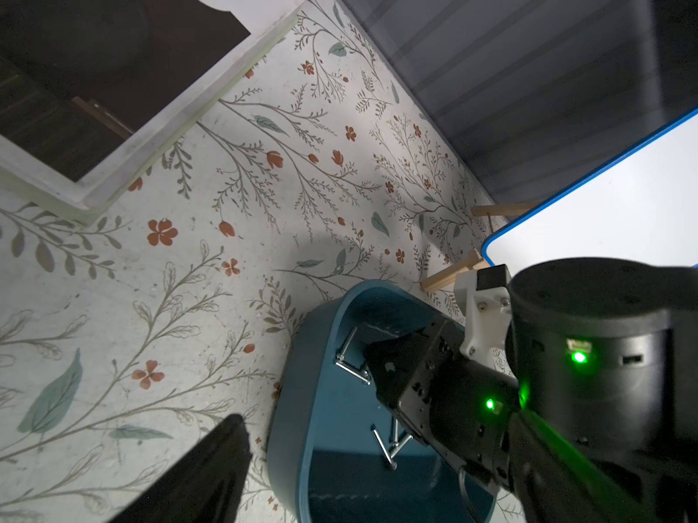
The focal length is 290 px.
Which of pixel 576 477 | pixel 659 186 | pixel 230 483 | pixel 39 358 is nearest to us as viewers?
pixel 576 477

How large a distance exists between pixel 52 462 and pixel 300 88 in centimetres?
29.1

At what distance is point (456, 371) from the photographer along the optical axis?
0.587 ft

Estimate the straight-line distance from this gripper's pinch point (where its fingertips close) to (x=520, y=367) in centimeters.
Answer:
8.0

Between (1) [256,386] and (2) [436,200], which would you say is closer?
(1) [256,386]

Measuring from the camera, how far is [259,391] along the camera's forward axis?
0.21 meters

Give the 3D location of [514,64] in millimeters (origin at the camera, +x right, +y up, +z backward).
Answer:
(230, 256, -387)

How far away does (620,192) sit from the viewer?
25.4 cm

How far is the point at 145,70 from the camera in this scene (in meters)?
0.16

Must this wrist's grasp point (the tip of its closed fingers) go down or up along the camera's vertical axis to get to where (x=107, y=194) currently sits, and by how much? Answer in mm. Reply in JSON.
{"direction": "up", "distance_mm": 82}

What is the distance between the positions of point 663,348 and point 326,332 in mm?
154

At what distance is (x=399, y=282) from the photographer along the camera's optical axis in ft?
1.08

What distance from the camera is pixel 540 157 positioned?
0.50 m

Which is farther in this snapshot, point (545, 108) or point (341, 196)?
point (545, 108)

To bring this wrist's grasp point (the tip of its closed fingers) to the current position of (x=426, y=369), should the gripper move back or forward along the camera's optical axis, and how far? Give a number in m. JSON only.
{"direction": "forward", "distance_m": 0.085}

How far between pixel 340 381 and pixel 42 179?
21.0 cm

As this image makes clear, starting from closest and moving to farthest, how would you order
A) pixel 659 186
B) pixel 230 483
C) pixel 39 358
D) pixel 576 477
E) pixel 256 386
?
pixel 576 477, pixel 230 483, pixel 39 358, pixel 256 386, pixel 659 186

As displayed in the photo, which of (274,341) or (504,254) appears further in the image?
(504,254)

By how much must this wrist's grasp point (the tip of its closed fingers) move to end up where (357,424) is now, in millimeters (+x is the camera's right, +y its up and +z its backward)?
(-1, -82, -160)

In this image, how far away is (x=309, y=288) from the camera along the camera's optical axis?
252mm

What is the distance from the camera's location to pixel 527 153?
499 mm

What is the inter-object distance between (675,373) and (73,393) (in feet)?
0.85

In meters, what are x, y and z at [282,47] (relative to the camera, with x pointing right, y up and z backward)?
(-0.061, 0.186, -0.279)

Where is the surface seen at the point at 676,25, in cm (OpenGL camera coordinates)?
(38.0, 25.6, -30.6)

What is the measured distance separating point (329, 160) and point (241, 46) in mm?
112

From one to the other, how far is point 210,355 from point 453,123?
0.48 metres

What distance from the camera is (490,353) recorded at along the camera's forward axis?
8.29 inches
